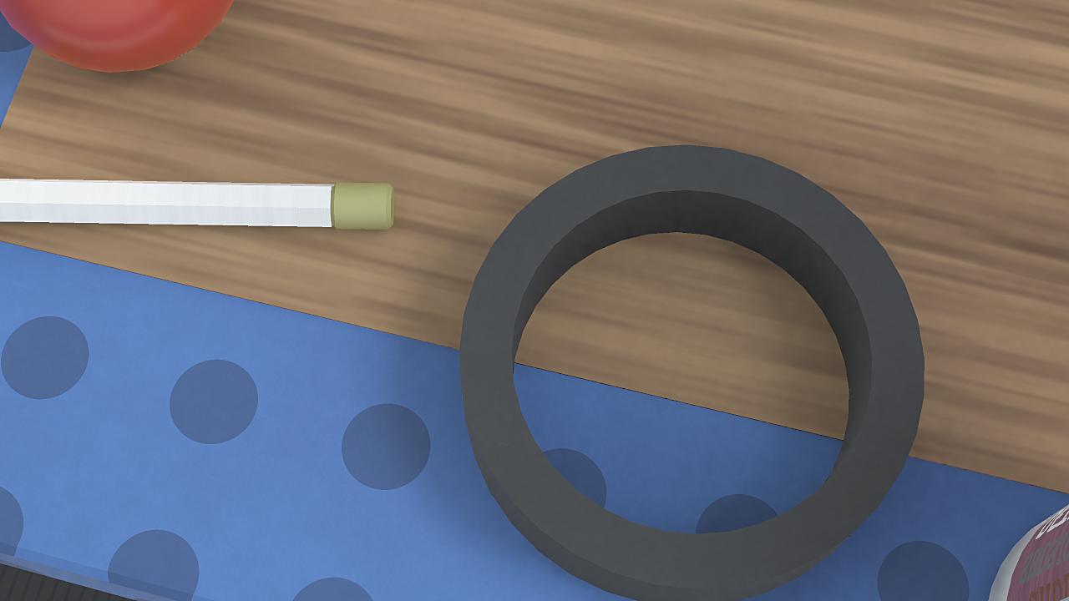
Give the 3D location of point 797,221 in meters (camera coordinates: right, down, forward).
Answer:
(0.057, -0.017, 0.329)

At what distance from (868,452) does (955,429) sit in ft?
0.121

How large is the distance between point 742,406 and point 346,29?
13.4cm

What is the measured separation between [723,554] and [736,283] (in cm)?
7.2

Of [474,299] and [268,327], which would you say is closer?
[474,299]

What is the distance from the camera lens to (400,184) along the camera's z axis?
1.175ft

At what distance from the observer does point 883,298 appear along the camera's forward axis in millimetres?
324

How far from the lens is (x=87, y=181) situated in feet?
1.144

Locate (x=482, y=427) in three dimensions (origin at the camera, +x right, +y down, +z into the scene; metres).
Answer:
(-0.011, 0.026, 0.313)

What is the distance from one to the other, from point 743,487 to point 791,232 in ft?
0.188

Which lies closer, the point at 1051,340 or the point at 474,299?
the point at 474,299

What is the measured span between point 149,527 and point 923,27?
21.9 cm

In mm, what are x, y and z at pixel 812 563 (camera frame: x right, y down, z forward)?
(57, 54, 309)

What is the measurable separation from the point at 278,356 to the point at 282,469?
0.026 m

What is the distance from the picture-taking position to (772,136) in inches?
14.30

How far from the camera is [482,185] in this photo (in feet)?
1.175

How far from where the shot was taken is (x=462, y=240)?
1.159 ft

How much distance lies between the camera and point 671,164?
13.15 inches

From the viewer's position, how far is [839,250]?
0.327 m

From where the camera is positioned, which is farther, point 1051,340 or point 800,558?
point 1051,340

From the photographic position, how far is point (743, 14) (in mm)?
375
